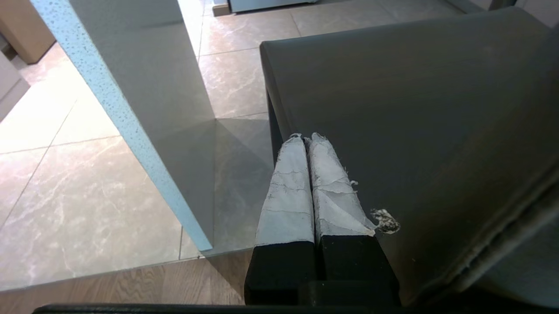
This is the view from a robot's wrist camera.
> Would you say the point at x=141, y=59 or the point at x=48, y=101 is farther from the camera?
the point at x=48, y=101
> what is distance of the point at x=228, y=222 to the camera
90.3 cm
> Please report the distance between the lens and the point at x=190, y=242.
86.2 cm
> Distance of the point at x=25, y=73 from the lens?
163.8 cm
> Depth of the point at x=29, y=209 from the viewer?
97.6 cm
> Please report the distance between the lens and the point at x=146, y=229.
90.3 cm
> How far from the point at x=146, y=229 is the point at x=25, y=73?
149.3 cm
